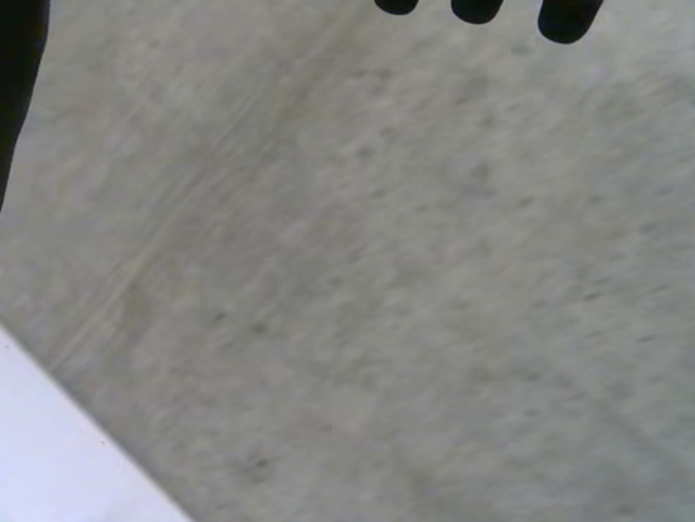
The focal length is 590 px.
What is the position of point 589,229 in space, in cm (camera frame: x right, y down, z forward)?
(20.5, -2.8, 52.2)

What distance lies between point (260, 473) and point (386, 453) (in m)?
0.111

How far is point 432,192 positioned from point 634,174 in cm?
17.0

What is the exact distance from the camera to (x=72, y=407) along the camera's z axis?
1.747 feet

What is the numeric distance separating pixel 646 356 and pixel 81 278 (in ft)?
1.670

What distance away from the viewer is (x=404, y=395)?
0.521 metres

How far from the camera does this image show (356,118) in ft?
1.807

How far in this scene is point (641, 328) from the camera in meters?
0.510

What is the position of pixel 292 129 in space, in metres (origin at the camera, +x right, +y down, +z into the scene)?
(-0.053, -0.126, 0.555)

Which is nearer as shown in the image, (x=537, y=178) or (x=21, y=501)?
(x=21, y=501)

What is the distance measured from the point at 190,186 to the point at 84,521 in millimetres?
298

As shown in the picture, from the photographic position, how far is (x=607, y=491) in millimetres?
500

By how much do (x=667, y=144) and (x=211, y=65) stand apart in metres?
0.423

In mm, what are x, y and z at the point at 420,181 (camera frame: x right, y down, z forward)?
(65, -72, 539)

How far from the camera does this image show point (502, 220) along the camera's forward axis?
1.737 ft

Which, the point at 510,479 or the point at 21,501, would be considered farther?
the point at 510,479

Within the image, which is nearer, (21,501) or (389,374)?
(21,501)

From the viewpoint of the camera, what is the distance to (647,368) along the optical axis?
507 mm

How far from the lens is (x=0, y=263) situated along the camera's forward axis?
1.864ft

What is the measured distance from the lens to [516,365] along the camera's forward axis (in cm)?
51.6

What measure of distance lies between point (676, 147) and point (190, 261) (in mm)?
441
